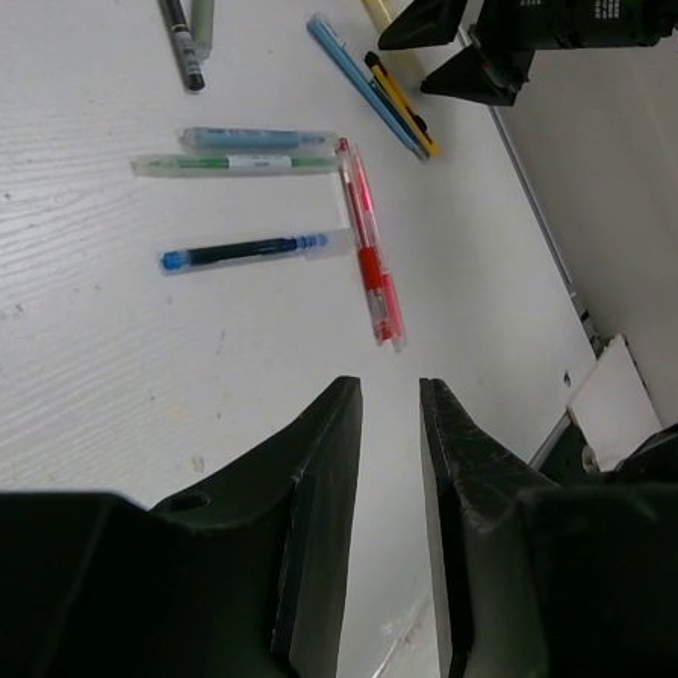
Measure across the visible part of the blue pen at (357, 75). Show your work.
Actual size: about 14.0 cm
Endpoints: (312, 19), (426, 160)
Size in the image = sqrt((426 - 312)^2 + (160 - 19)^2) = 181 px
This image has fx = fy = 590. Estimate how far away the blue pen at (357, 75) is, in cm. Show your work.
Distance = focal length * actual size / size in the image = 590 * 14.0 / 181 = 45.6 cm
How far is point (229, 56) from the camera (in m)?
0.37
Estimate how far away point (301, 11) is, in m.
0.44
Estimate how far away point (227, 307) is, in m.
0.32
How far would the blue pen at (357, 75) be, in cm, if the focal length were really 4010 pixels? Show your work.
Distance = focal length * actual size / size in the image = 4010 * 14.0 / 181 = 310.2 cm
